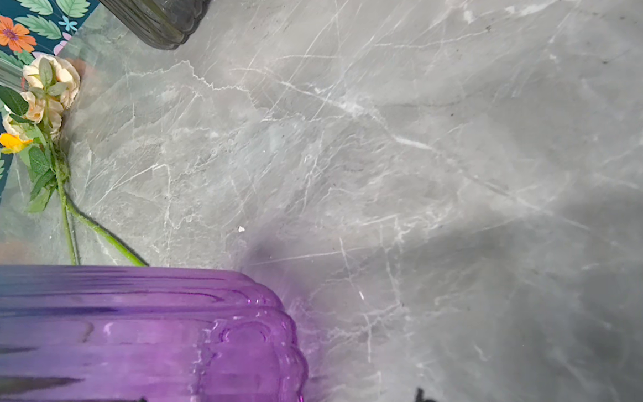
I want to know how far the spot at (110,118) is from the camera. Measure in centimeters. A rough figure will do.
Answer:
Approximately 43 cm.
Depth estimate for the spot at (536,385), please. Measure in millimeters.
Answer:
Estimated at 142 mm.
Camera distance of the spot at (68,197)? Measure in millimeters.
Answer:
That's 441 mm.
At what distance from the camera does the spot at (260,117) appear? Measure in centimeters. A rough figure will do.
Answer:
Looks like 27 cm.
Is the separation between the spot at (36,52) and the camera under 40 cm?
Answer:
no
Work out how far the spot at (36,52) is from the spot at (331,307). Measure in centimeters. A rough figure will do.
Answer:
The distance is about 83 cm.
